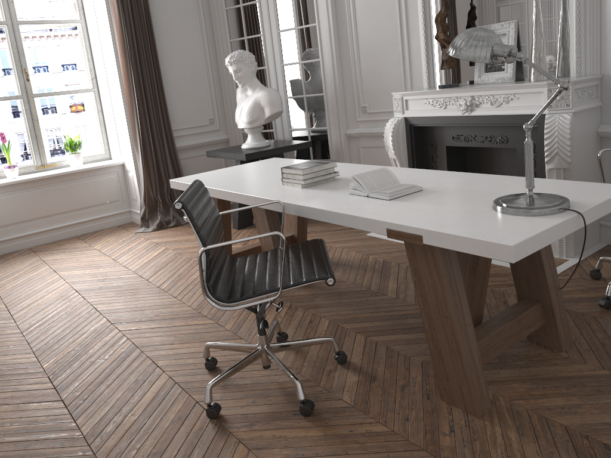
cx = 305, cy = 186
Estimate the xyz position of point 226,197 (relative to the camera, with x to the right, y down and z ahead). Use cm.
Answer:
(-46, 6, 306)

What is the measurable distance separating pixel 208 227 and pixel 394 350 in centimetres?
110

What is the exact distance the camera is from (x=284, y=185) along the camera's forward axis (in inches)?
118

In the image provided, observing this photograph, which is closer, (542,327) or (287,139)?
(542,327)

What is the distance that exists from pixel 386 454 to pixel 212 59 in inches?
194

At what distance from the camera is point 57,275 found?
4.30 meters

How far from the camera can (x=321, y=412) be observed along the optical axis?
2.13 metres

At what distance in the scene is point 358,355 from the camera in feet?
8.32

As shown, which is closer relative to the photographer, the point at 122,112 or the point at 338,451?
the point at 338,451

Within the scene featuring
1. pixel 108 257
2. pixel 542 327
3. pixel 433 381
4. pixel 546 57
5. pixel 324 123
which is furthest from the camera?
pixel 324 123

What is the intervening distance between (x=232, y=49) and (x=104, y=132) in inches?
68.0

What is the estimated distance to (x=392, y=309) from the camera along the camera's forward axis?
9.77ft

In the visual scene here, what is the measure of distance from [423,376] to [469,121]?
210 cm

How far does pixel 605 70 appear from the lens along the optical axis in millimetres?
3411

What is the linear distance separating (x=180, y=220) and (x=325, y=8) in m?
2.59

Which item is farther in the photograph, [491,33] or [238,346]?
[238,346]

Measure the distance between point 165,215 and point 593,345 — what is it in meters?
4.20

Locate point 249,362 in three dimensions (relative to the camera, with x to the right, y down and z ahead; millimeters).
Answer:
(-246, 777, 2326)

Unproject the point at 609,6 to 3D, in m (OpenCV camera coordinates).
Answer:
(1.91, -1.13, 3.31)

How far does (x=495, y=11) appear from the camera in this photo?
389 cm

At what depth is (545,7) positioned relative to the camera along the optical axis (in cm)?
360

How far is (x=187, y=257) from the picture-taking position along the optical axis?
438cm

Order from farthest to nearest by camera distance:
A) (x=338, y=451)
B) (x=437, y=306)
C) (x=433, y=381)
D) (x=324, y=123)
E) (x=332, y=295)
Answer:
(x=324, y=123) → (x=332, y=295) → (x=433, y=381) → (x=437, y=306) → (x=338, y=451)
